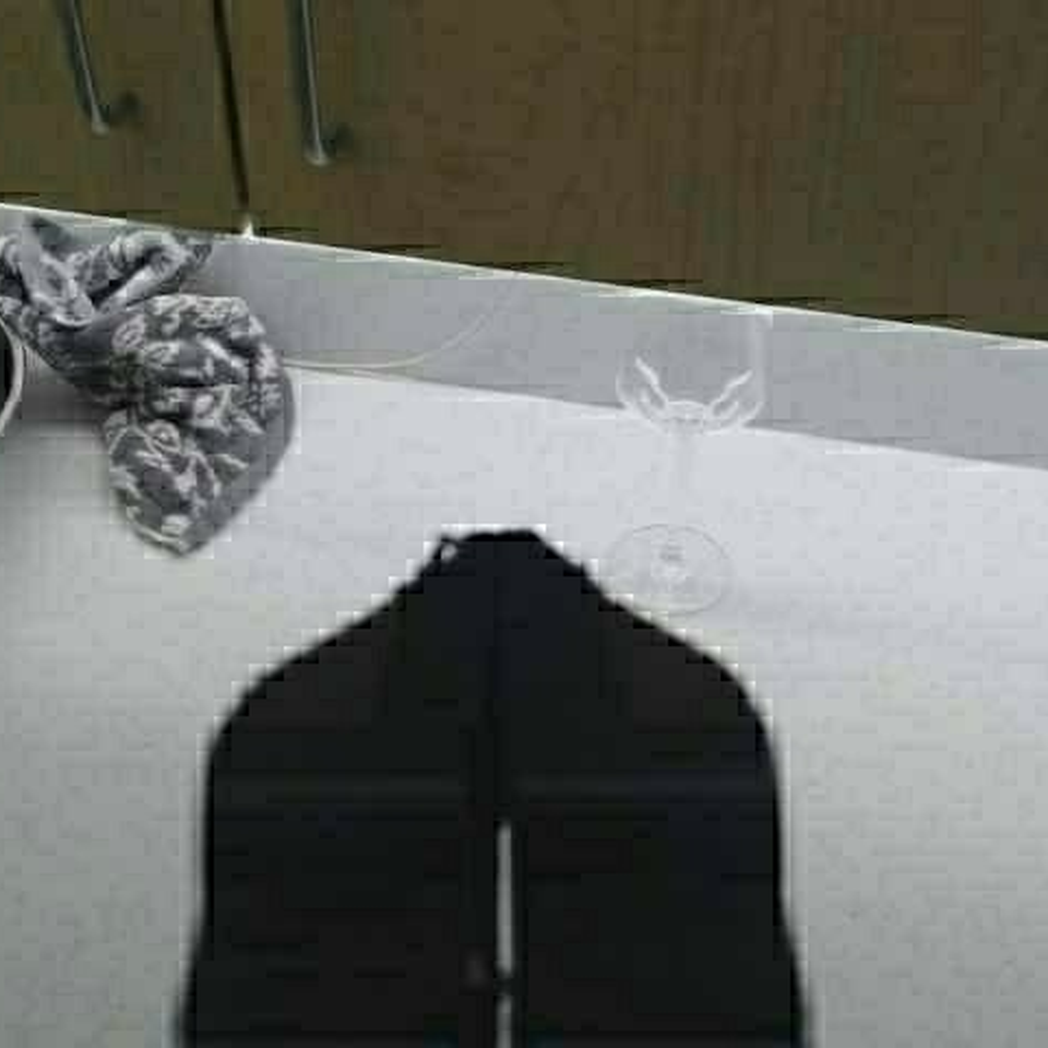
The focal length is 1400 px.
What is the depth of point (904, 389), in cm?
82.8
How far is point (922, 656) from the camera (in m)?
0.754
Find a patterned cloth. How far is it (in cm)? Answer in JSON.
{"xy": [180, 365], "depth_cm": 82.2}
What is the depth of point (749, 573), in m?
0.792
